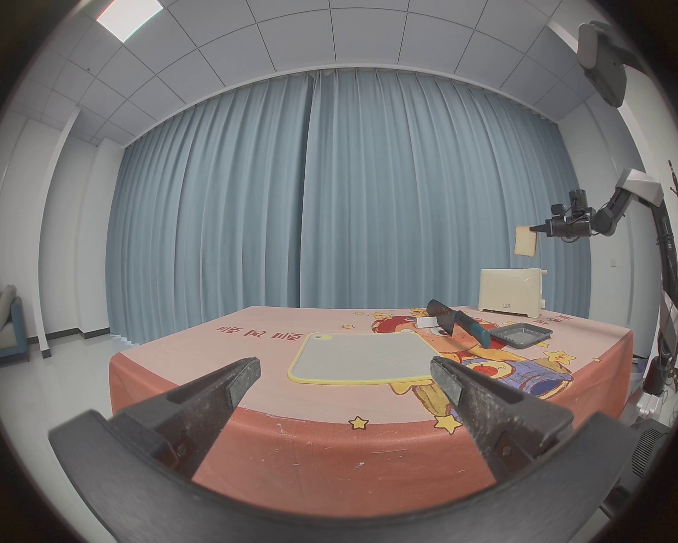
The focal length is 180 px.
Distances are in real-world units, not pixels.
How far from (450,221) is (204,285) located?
1.93 metres

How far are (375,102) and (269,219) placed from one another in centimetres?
133.8

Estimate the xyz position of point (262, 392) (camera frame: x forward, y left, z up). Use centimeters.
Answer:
(19.4, 9.8, -15.6)

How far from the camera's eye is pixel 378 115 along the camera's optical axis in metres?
1.19

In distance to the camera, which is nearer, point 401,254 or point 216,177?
point 401,254

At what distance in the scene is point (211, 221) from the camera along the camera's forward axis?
50.30 inches

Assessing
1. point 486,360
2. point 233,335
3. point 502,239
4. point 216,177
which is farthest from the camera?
point 216,177

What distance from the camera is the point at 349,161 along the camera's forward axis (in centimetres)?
122.9

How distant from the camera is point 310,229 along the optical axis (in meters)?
1.19

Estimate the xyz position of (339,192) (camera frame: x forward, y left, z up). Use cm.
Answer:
(120.5, 0.5, 53.4)

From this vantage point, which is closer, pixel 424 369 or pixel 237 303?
pixel 424 369

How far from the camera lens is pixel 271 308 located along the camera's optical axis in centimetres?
71.5

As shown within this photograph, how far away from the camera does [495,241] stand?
112.1cm

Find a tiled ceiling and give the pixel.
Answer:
(354, 34)

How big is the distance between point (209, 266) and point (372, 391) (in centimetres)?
154.0

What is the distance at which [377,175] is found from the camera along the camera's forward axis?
1196 millimetres

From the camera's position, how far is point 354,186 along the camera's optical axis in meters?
1.21

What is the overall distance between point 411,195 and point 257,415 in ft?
4.42
